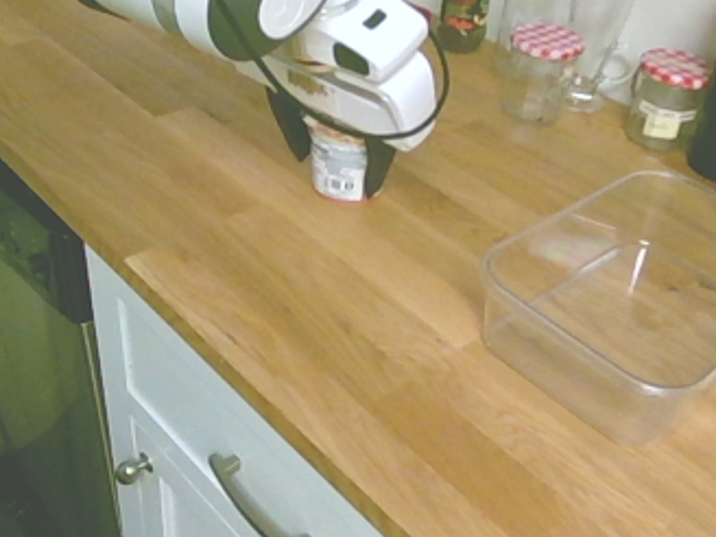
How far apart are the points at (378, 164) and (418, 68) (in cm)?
11.6
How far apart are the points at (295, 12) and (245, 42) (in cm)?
4.0
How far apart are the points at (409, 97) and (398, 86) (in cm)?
1.4
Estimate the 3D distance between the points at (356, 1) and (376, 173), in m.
0.17
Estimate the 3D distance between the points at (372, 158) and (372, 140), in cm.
2.2
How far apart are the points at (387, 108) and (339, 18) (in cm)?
7.9
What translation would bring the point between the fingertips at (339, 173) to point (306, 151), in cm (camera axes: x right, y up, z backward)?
-3.2, 2.2, -0.9
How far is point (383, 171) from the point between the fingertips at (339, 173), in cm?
6.5
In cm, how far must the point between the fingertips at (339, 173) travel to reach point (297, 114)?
7.0
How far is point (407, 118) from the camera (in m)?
0.66
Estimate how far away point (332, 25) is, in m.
0.62
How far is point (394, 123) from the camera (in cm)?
67.3
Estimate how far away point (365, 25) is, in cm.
62.8
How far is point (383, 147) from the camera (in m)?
0.73
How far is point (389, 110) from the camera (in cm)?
66.3
